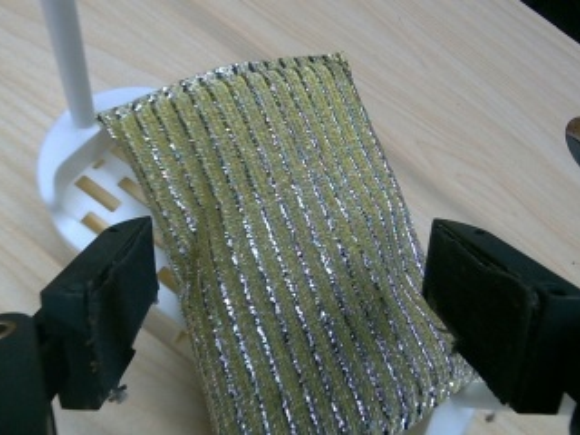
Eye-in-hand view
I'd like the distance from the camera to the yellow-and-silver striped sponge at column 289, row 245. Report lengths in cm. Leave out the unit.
11.6
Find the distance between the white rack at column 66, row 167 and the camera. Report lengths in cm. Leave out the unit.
11.9
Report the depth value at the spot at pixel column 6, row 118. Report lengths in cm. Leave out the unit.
14.3
